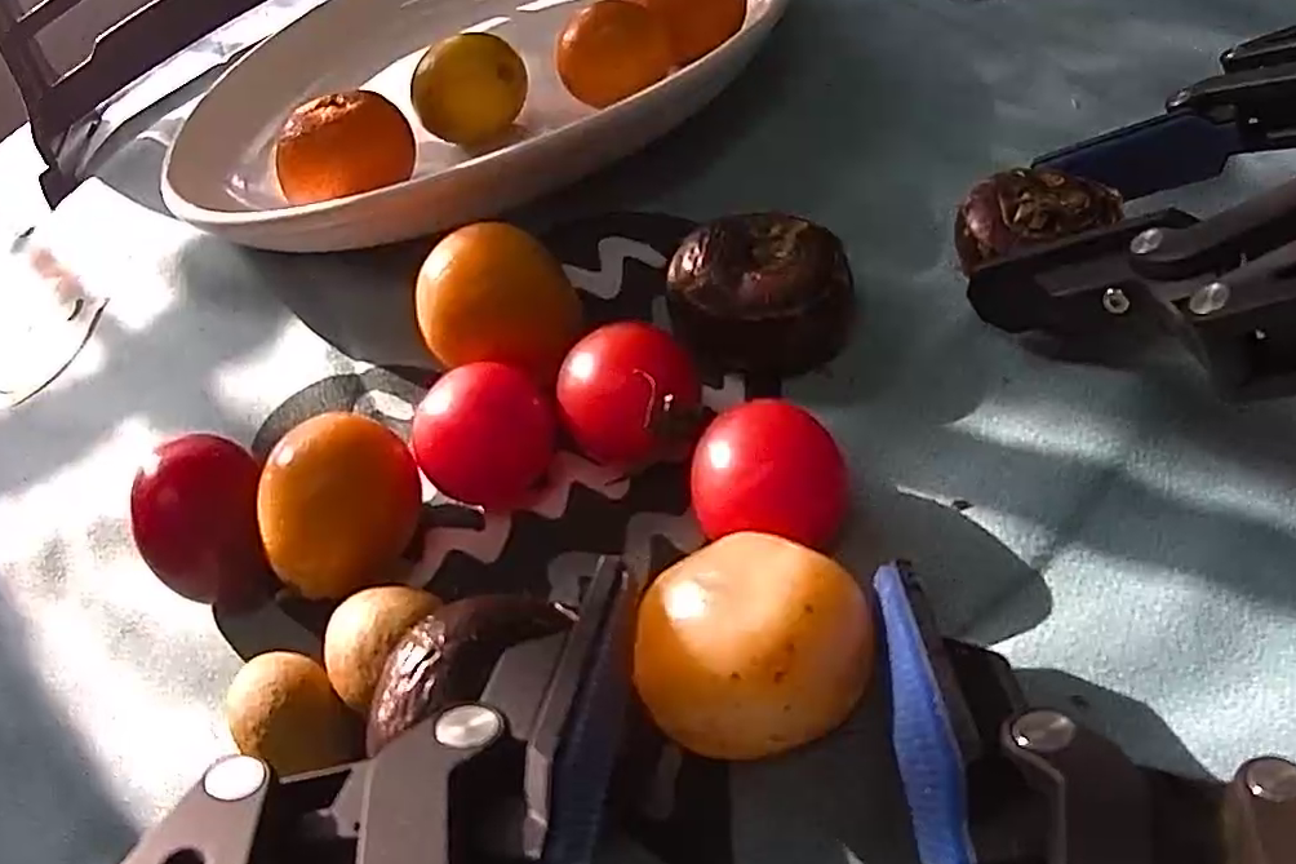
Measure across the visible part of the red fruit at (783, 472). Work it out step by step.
Real size ≈ 2.9 cm
Opposite edges: (690, 463), (849, 480)
Size in pixels = sqrt((849 - 690)^2 + (480 - 463)^2) = 160 px
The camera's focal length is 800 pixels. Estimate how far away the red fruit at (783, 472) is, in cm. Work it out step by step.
Depth = focal length * real size / size in pixels = 800 * 2.9 / 160 = 14.5 cm
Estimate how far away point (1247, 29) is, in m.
0.255
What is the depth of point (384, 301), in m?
0.210
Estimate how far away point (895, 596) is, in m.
0.108
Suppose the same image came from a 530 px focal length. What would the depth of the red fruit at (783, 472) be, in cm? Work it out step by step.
Depth = focal length * real size / size in pixels = 530 * 2.9 / 160 = 9.6 cm
